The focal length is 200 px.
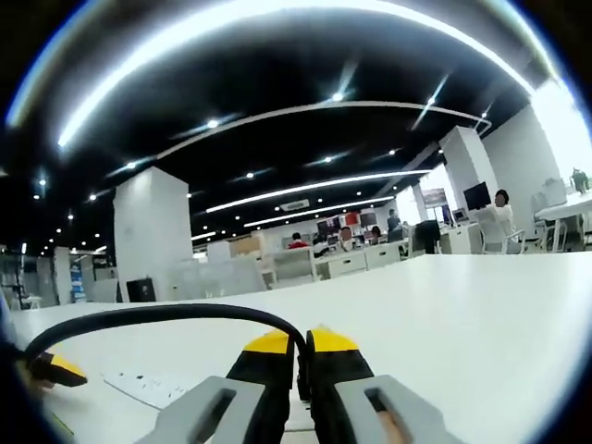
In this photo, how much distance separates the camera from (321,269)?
2166 millimetres

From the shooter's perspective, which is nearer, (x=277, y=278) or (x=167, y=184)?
(x=277, y=278)

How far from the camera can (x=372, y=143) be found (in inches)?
146.83

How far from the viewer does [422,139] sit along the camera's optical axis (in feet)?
11.381

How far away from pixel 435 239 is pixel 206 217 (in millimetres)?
5049

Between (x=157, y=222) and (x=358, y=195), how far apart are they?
452.3 centimetres

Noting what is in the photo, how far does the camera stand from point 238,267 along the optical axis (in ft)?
3.231

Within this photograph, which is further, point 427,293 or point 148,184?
point 148,184

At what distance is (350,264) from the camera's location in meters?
1.992

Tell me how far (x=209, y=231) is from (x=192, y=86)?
12.571ft

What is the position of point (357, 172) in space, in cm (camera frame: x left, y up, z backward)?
(-154.4, 163.9, -482.2)

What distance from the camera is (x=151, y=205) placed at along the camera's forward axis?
2.146 m

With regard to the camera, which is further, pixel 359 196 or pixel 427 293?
pixel 359 196

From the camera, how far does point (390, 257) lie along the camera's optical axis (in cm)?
198.4

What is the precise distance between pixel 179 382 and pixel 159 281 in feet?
8.695

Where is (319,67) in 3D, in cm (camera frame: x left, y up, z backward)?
(-25.4, 206.2, -174.0)

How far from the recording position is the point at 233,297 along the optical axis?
665 millimetres

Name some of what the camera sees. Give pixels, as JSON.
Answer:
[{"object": "power strip", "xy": [148, 387]}, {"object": "black cable", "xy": [139, 314]}]
